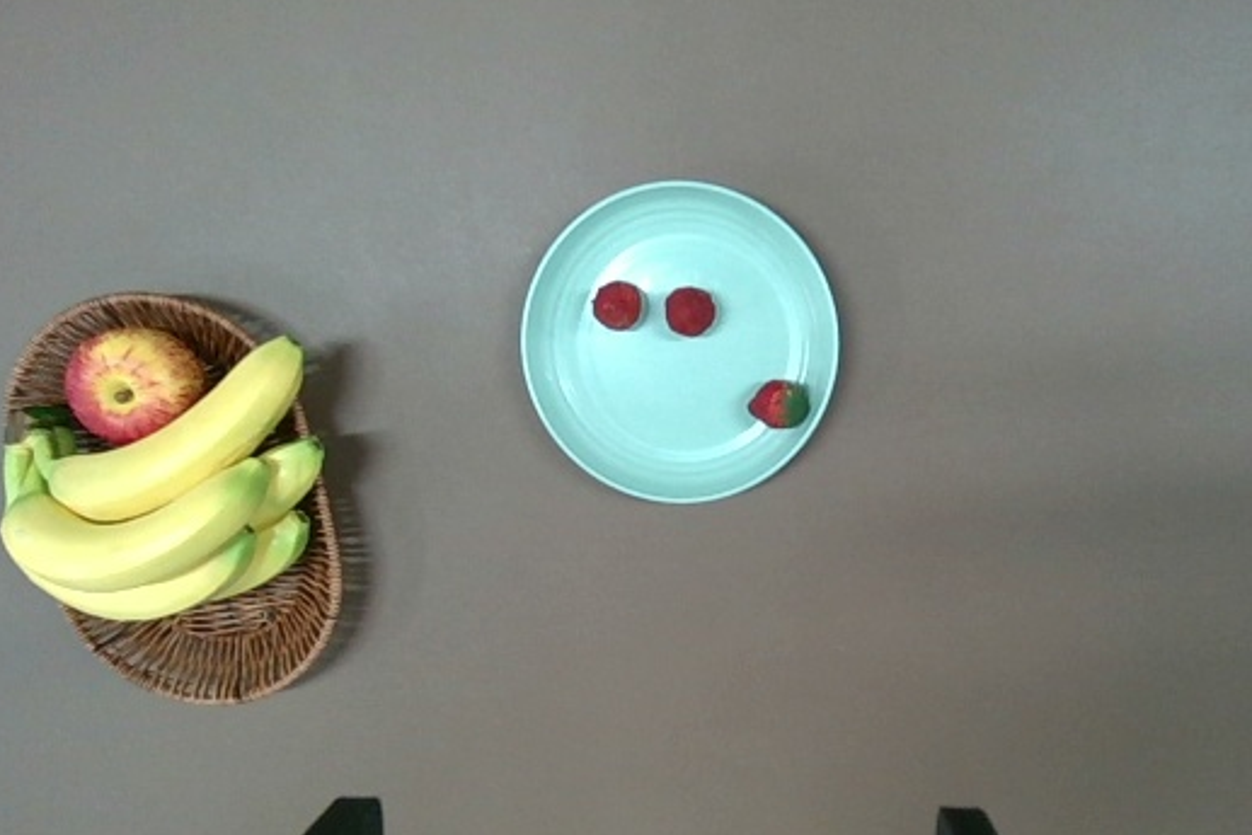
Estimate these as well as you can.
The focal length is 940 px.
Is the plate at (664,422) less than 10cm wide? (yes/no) no
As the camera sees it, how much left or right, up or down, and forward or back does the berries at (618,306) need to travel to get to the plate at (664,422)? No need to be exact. right: 3cm; down: 7cm; forward: 3cm
